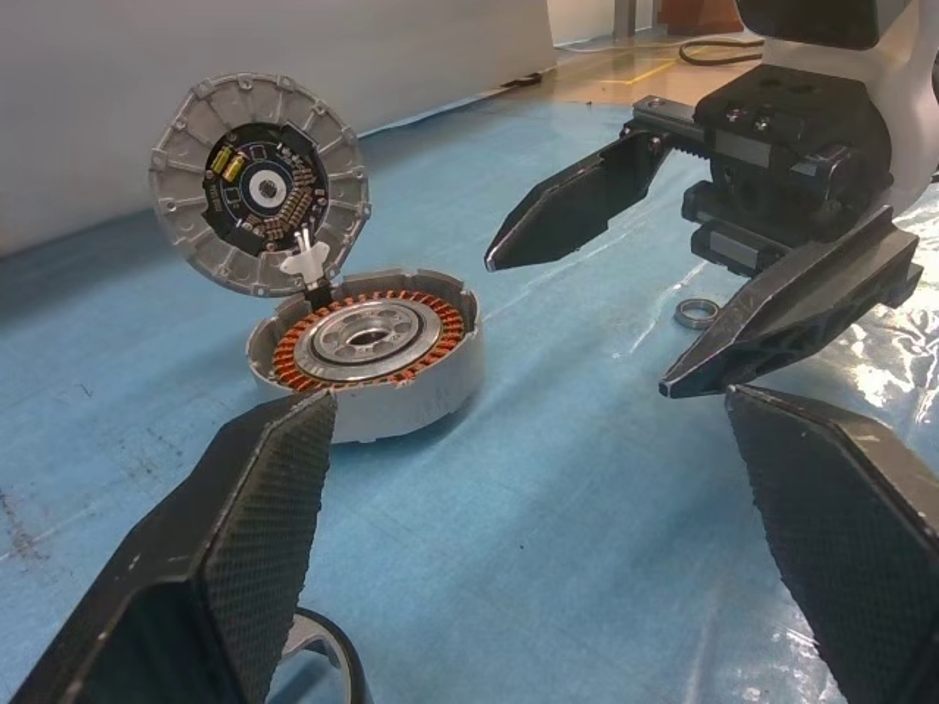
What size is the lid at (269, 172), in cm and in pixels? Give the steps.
Actual size ≈ 8.7 cm
Edges: (205, 275), (316, 99)
Apparent size = √((316 - 205)² + (275 - 99)²) = 208 px
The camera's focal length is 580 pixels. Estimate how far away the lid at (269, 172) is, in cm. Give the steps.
Depth = focal length · actual size / apparent size = 580 · 8.7 / 208 = 24.3 cm
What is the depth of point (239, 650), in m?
0.066
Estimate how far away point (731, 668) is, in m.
0.138
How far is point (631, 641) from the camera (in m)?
0.147
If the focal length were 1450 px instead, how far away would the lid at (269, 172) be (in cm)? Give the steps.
Depth = focal length · actual size / apparent size = 1450 · 8.7 / 208 = 60.6 cm
